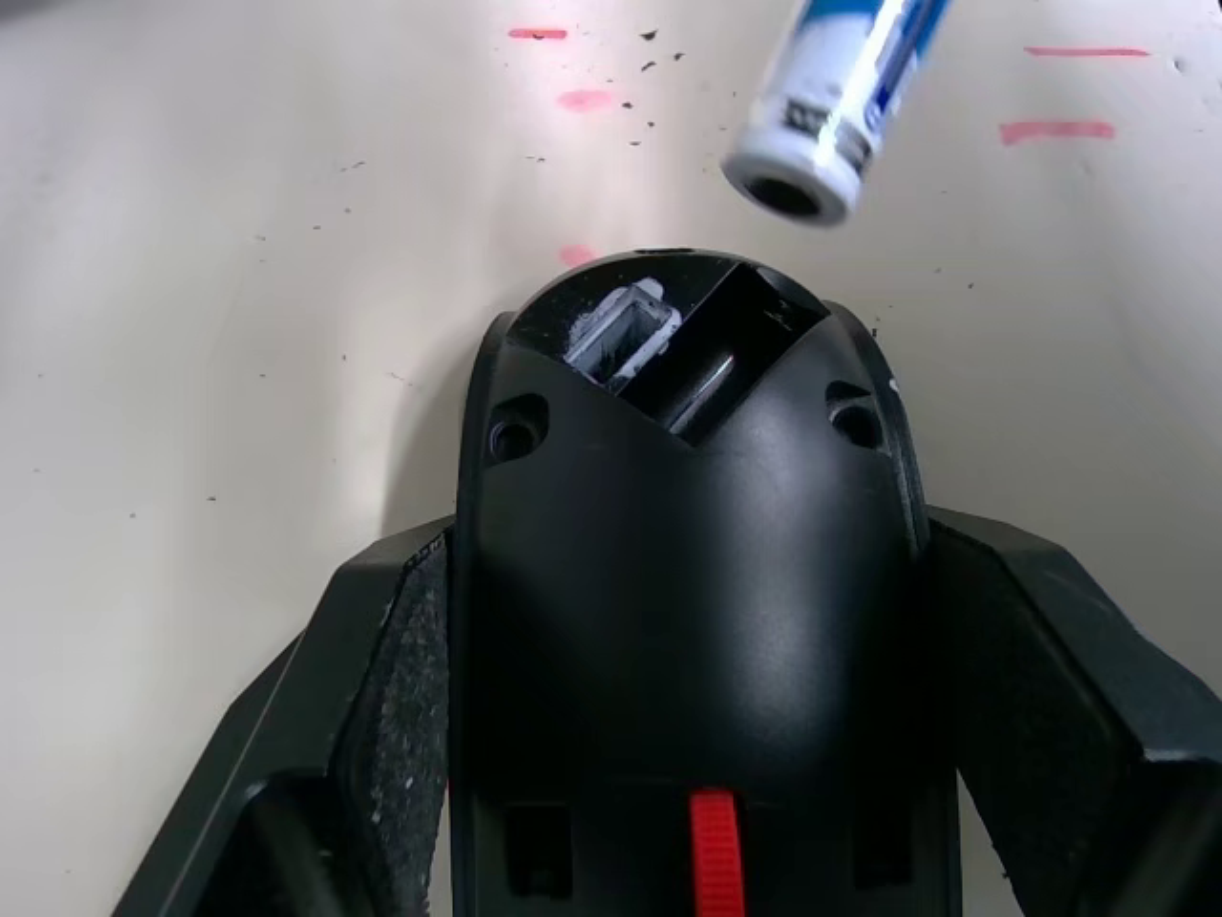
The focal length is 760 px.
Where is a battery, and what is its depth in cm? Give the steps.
Position in the image: (808, 144)
Edge pixels: (774, 67), (887, 119)
Apparent span = √((887 − 774)² + (119 − 67)²) = 124 px
Physical span ≈ 1.2 cm
Distance from the camera = focal length × physical span / apparent span = 760 × 1.2 / 124 = 7.4 cm
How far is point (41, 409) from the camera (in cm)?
11.5
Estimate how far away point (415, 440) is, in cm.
11.3
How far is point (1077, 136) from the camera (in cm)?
13.2
